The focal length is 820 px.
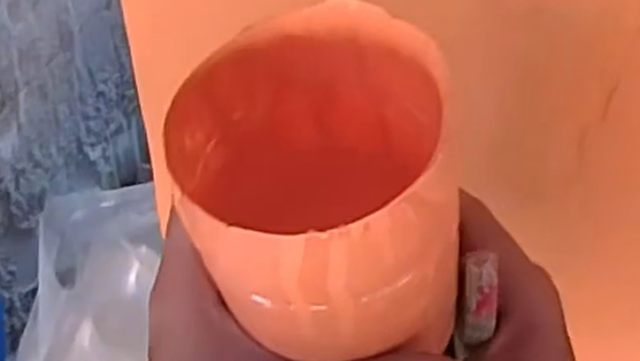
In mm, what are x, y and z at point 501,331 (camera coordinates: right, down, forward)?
(71, 59, 322)

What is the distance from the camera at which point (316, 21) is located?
26.1 centimetres

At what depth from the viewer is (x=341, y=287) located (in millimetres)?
232

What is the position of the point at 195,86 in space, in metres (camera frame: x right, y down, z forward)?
(-0.040, -0.030, 0.264)

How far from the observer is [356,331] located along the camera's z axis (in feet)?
0.84

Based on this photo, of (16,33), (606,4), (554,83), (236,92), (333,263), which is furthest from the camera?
(16,33)

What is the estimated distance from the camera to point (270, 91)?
0.29m

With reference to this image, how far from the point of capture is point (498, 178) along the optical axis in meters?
0.53

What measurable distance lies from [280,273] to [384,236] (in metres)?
0.03

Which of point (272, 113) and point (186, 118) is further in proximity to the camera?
point (272, 113)

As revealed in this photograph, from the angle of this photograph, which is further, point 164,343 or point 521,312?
point 521,312

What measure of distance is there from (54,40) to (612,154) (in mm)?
1088

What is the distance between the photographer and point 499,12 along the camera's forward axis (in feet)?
1.50

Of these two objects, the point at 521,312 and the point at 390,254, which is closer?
the point at 390,254

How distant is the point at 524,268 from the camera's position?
1.085 ft

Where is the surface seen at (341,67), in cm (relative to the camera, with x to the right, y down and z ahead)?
(0.8, -4.0, 28.9)

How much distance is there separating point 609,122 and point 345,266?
0.30m

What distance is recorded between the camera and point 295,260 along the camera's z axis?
22.1cm

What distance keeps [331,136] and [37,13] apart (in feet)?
3.65

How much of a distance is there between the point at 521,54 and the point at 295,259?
0.960ft

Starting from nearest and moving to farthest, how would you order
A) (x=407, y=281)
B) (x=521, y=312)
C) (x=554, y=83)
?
(x=407, y=281) < (x=521, y=312) < (x=554, y=83)

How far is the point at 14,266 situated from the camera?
1381 millimetres

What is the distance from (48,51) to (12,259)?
353 mm
